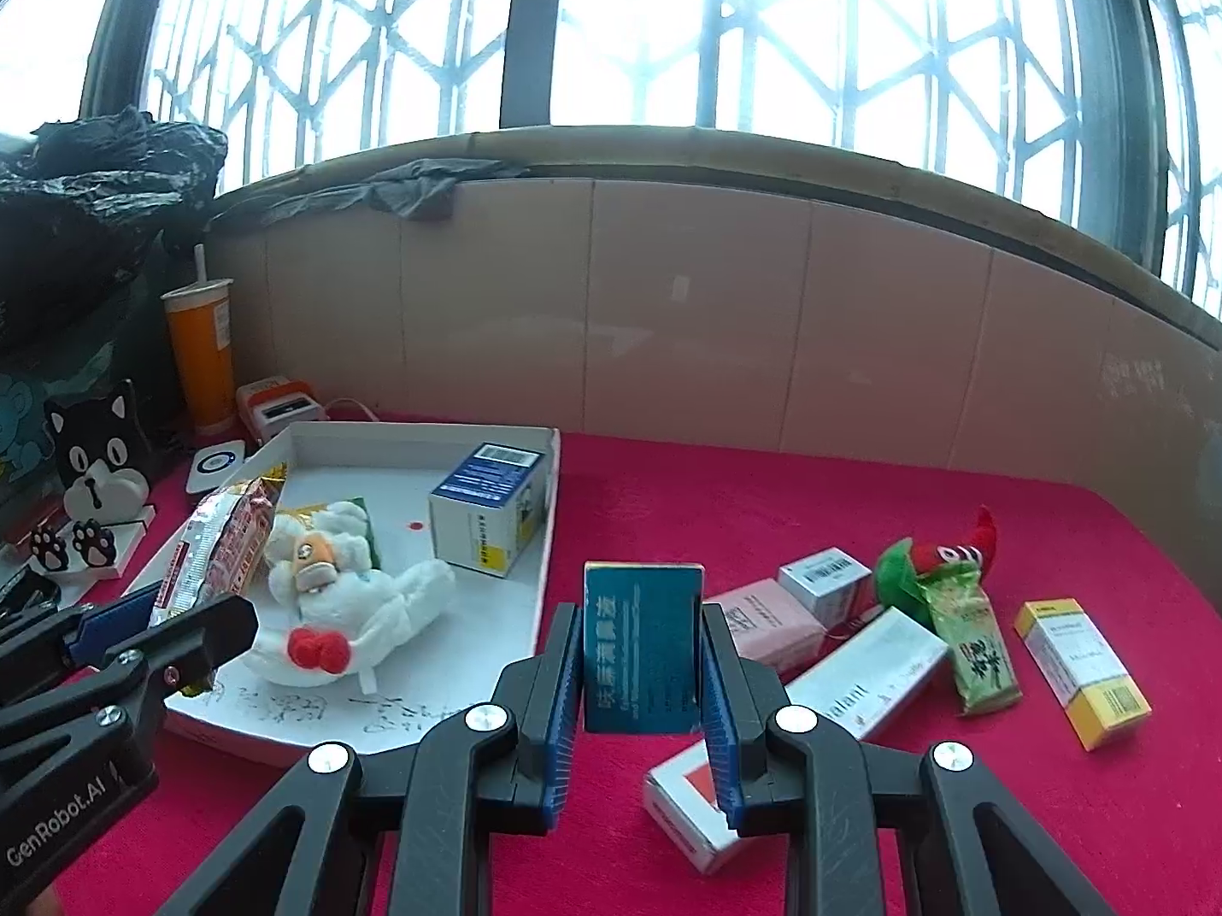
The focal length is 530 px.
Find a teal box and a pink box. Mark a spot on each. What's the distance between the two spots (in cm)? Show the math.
Teal box: pixel (643, 636), depth ≈ 10.4 cm
Pink box: pixel (765, 623), depth ≈ 25.7 cm
Offset in the image plane ≈ 7.8 cm
Depth offset = 25.7 - 10.4 = 15.3 cm
Total distance = √(offset in the image plane² + depth offset²) = √(7.8² + 15.3²) = 17.2 cm
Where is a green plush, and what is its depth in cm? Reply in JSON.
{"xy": [931, 567], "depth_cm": 27.6}
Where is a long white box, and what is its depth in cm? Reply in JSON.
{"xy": [885, 669], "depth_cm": 22.6}
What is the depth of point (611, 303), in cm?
47.0
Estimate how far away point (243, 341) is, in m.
0.516
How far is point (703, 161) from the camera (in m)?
0.430
